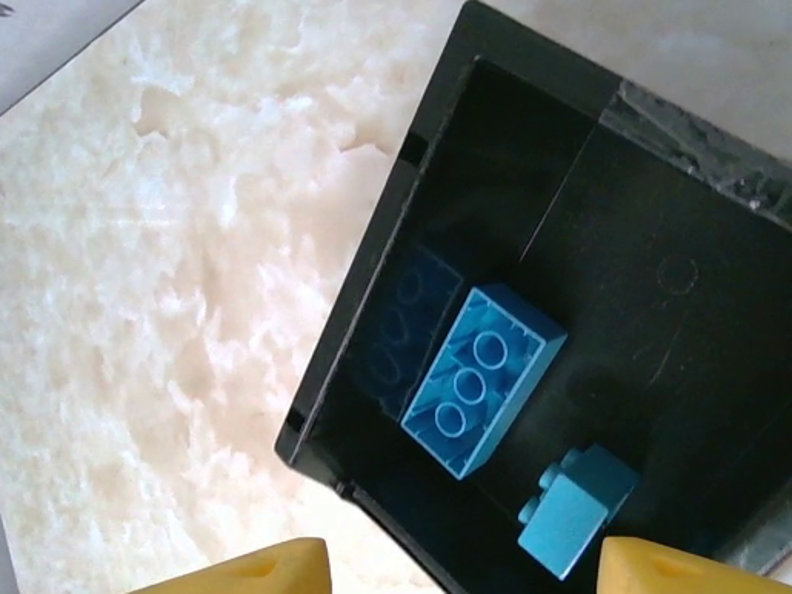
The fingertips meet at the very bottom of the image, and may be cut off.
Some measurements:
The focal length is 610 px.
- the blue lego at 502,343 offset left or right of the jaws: right by 14 mm
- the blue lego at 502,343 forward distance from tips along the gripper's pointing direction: 117 mm
